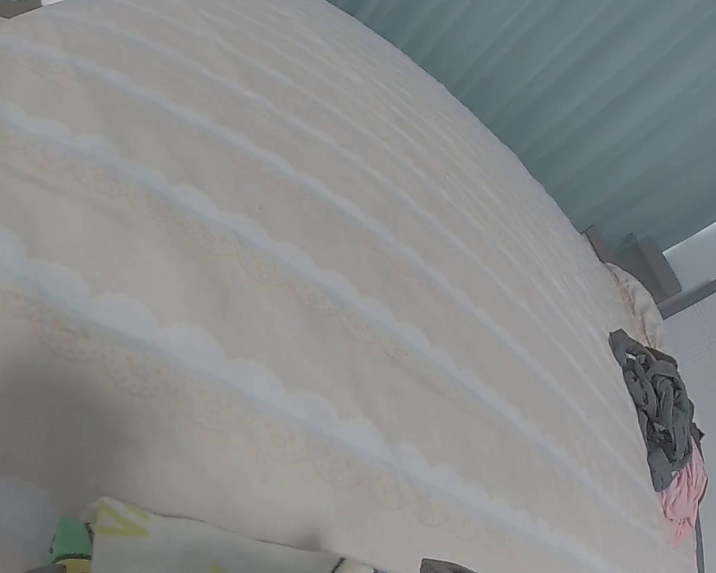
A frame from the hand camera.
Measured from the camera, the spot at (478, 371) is 25.9 centimeters away.
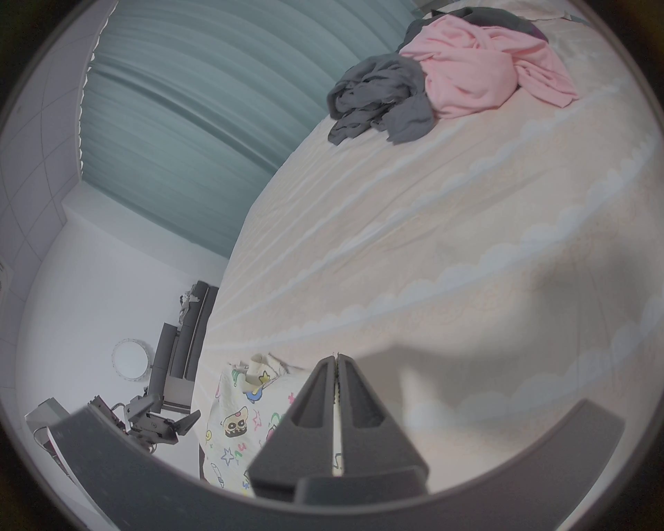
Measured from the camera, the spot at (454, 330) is 8.7 centimeters away.
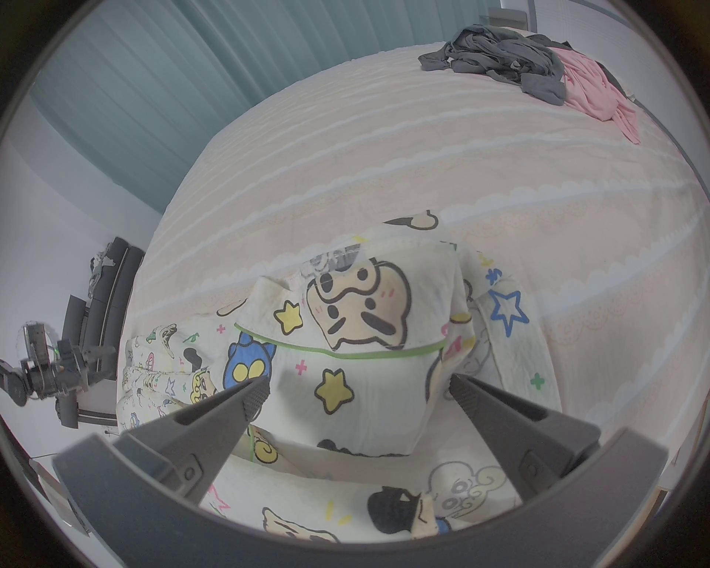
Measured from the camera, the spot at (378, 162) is 16.8 centimeters away.
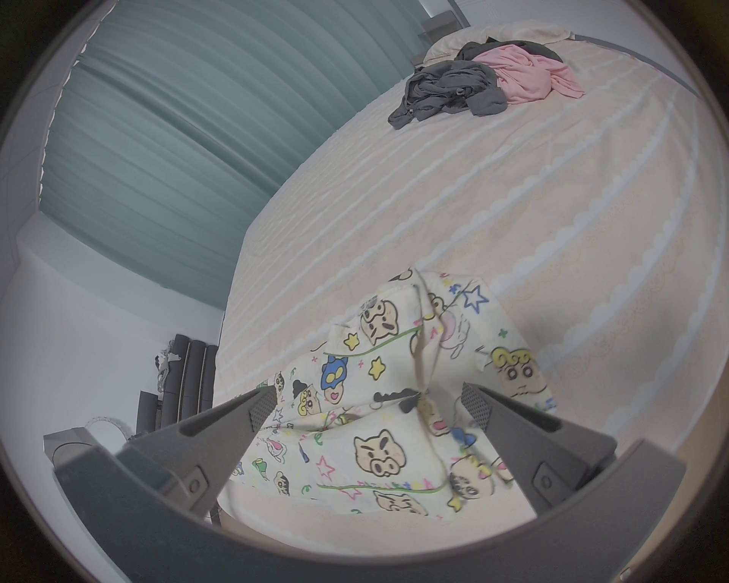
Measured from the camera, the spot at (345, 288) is 29.7 centimeters away.
